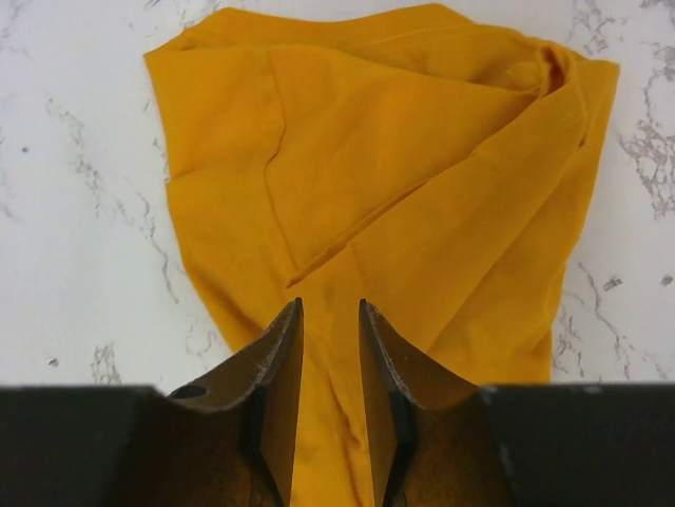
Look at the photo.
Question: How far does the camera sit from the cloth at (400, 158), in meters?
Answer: 0.202 meters

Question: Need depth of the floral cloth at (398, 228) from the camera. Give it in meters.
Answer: no floral cloth in view

